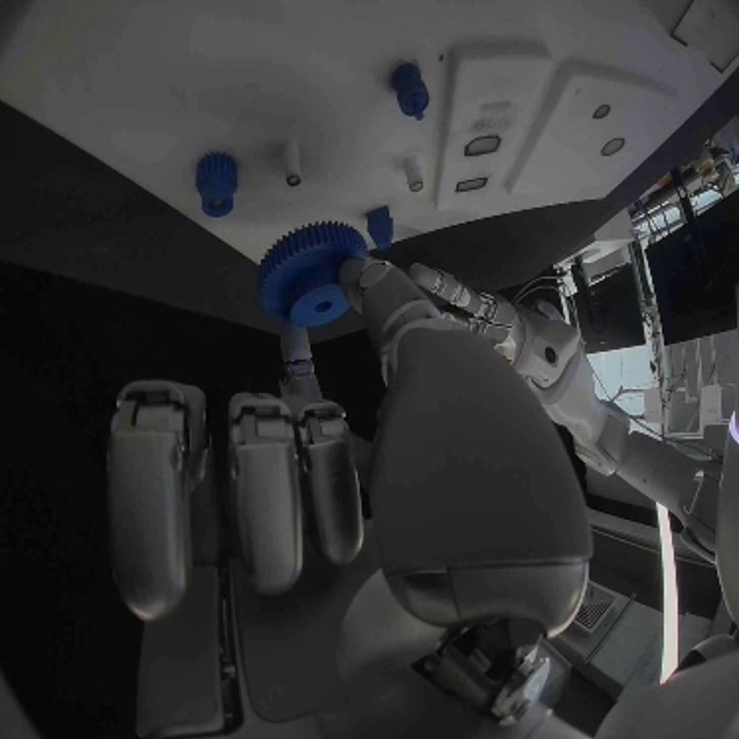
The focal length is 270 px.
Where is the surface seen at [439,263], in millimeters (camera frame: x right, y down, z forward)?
(97, -117, 347)

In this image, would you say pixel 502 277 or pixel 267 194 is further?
pixel 502 277

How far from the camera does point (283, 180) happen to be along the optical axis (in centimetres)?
13.7

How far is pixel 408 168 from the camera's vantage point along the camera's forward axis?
150 millimetres

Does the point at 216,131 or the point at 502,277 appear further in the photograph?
the point at 502,277

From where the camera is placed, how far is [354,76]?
0.088 m

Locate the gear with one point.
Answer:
(309, 271)

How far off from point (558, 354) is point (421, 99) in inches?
11.47

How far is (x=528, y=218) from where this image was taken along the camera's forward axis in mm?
257

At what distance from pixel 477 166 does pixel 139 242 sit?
235mm

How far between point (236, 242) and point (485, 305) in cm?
25.8

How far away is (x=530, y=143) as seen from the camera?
134 mm

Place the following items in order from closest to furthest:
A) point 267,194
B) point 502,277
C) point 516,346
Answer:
1. point 267,194
2. point 516,346
3. point 502,277

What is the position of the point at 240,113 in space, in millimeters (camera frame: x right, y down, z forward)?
(-57, -91, 87)

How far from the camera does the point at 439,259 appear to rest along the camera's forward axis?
334mm

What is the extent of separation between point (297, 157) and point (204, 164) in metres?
0.047

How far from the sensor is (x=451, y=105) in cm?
10.3

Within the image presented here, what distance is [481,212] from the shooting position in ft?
0.741
